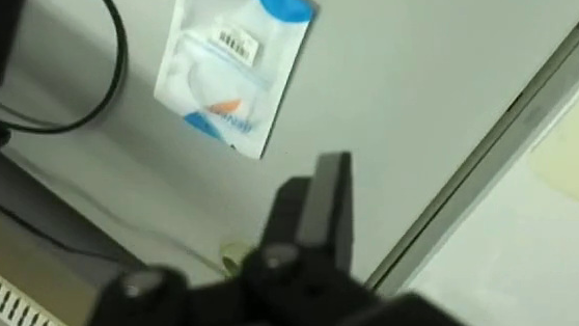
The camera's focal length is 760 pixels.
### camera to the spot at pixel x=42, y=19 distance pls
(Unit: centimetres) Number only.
84.1

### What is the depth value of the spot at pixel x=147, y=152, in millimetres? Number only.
861

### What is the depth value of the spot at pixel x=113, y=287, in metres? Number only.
0.113

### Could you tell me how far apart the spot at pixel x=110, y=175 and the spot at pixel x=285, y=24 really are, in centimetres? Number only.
33.1

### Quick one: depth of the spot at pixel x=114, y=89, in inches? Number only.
32.8

